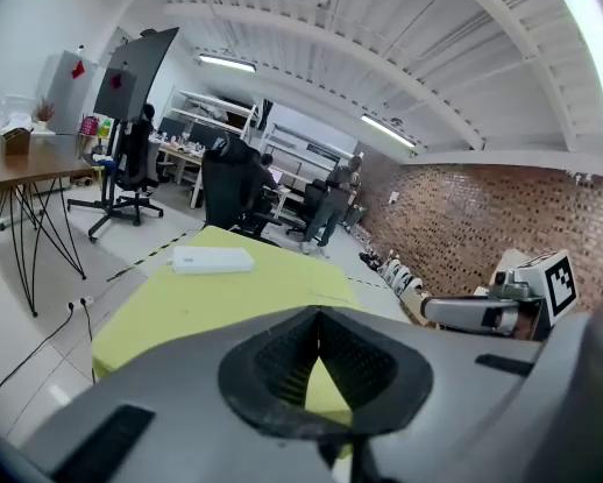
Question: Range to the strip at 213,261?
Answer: 44.6 cm.

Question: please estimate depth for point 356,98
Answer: 265.4 cm.

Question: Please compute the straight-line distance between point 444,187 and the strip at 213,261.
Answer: 354.7 cm.

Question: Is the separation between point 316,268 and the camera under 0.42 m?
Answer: No.

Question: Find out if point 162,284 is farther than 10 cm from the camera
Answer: Yes.

